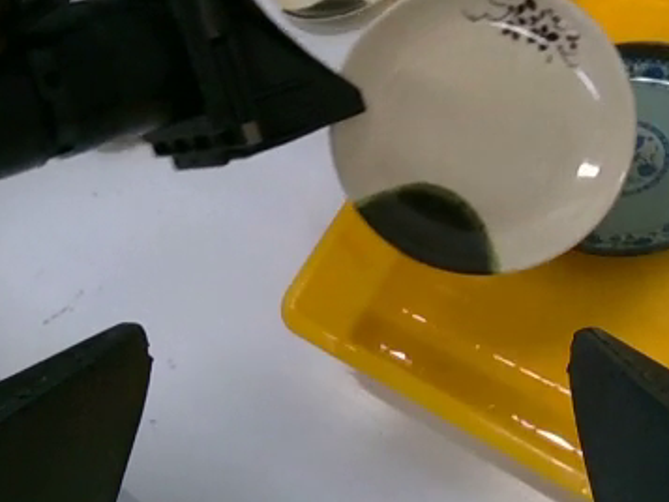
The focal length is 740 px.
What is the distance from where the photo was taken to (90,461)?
12.5 centimetres

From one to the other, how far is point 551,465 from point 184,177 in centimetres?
37.8

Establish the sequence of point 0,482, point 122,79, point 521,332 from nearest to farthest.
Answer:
point 0,482, point 122,79, point 521,332

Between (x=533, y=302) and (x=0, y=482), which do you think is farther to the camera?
(x=533, y=302)

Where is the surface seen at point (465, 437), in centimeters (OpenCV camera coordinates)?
(7.5, 10.6, 41.3)

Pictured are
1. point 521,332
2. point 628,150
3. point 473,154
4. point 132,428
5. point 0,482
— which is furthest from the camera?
point 521,332

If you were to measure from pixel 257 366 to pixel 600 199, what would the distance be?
25.1cm

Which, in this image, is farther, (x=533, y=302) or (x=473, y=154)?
(x=533, y=302)

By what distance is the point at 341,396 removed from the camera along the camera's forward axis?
17.97 inches

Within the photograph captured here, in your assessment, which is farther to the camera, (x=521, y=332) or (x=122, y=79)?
(x=521, y=332)

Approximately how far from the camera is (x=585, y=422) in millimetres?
136

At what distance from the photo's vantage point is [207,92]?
29.7 cm

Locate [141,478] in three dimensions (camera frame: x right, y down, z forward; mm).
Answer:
(-126, 150, 492)

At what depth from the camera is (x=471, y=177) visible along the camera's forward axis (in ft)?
1.227

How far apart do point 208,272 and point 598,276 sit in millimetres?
275

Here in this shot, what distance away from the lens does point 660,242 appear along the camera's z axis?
1.308ft

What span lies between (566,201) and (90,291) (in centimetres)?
38.5

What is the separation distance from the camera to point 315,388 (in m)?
0.466

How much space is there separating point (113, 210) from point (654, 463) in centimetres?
56.5

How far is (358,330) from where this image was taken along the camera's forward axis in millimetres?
466

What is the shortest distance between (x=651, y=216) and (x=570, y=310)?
7.2 centimetres

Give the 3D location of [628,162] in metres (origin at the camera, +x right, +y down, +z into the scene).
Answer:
(0.142, -0.043, 0.345)

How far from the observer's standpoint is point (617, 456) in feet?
0.381
